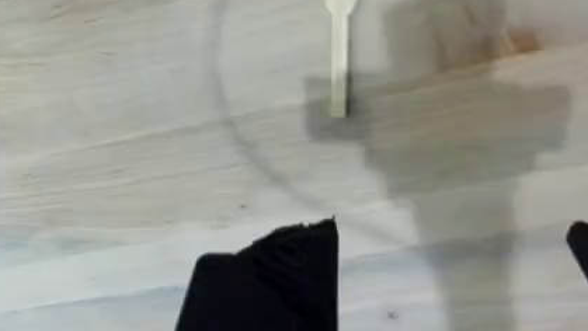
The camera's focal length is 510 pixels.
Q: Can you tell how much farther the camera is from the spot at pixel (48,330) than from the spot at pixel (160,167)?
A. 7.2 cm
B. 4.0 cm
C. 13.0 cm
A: A
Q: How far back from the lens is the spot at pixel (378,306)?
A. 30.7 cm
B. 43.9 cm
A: B
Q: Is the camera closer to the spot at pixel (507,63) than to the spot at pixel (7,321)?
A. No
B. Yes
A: B
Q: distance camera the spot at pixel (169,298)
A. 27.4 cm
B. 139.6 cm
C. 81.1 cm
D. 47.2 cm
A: D
